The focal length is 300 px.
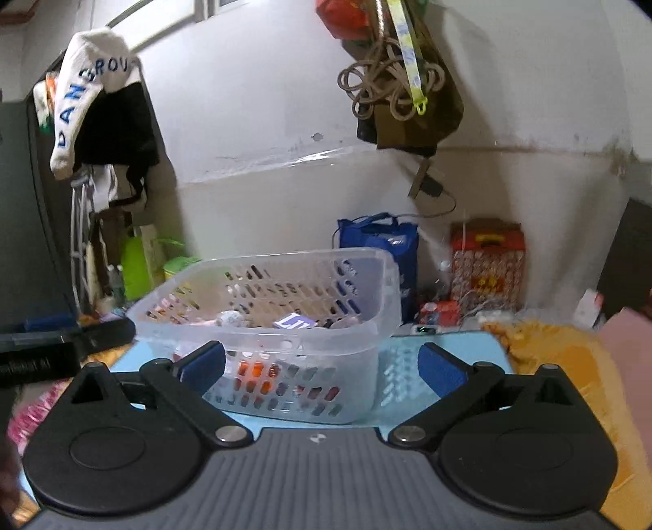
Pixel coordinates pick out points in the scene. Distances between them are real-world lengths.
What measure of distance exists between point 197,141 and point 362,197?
66.3 cm

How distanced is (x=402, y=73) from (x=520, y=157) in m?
0.506

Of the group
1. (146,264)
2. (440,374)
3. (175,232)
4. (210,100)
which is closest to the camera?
(440,374)

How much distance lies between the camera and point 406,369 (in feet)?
1.113

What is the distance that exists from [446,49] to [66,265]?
2.697 m

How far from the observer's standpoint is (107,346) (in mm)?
139

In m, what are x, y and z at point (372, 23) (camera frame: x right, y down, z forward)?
(0.127, -0.631, 0.572)

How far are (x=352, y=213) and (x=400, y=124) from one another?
1.295ft

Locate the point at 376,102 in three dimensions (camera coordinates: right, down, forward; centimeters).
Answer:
(13.0, -40.9, 64.4)

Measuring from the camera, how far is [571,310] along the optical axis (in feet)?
2.766

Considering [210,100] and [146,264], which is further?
[146,264]

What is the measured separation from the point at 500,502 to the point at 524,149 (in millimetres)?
1047

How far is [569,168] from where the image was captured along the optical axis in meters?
0.725

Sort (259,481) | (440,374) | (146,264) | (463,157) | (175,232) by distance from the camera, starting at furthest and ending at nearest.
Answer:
1. (175,232)
2. (146,264)
3. (463,157)
4. (440,374)
5. (259,481)

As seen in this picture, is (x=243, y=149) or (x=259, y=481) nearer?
(x=259, y=481)

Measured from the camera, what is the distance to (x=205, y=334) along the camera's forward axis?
23.6cm

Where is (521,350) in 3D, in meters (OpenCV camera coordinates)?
(0.516, 0.203, 0.645)

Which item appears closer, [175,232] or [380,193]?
[380,193]

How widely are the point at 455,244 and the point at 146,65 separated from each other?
56.74 inches

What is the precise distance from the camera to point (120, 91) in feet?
2.802

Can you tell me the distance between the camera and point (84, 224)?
4.083 feet

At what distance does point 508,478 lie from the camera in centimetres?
3.6

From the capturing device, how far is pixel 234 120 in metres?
0.960
